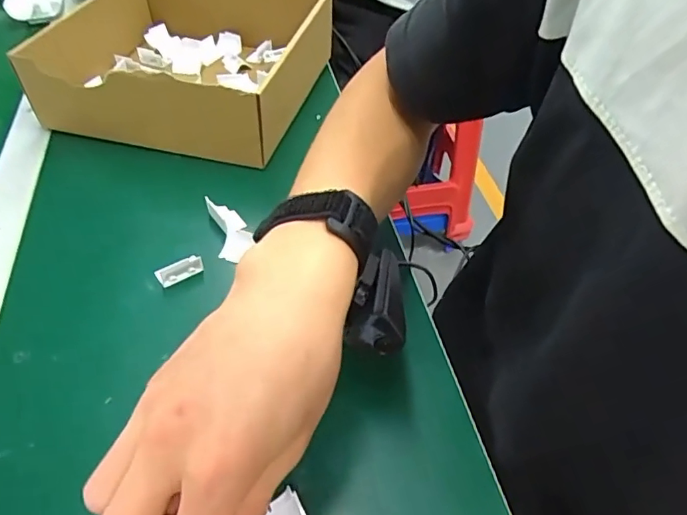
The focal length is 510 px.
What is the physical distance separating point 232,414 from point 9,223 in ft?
1.054

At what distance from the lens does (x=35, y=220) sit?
1.337ft

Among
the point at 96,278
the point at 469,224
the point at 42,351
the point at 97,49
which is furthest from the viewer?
the point at 469,224

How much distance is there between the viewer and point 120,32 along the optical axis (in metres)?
0.591

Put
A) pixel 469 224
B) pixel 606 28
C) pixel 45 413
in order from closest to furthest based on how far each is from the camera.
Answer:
pixel 606 28, pixel 45 413, pixel 469 224

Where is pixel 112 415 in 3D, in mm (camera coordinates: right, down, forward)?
(-140, 96, 296)

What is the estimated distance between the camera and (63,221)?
410 mm

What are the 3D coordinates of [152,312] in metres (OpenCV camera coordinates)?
(-0.137, 0.040, 0.356)

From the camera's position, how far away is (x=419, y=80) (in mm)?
311

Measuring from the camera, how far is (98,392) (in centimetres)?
30.8

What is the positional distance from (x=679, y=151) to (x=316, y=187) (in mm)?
168

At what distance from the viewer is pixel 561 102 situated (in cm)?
23.6

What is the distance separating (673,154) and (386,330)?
0.144 meters

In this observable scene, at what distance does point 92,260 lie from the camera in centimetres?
38.5

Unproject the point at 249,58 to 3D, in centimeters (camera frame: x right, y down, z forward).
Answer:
(-11.0, -22.6, 60.1)

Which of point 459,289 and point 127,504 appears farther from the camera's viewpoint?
point 459,289

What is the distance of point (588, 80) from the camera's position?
0.713ft

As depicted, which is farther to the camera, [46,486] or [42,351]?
[42,351]

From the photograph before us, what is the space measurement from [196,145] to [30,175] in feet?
0.487

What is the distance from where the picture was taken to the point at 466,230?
1356 mm

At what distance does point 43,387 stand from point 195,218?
0.574ft

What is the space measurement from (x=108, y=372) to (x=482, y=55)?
11.57 inches

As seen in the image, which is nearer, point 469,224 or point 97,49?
point 97,49
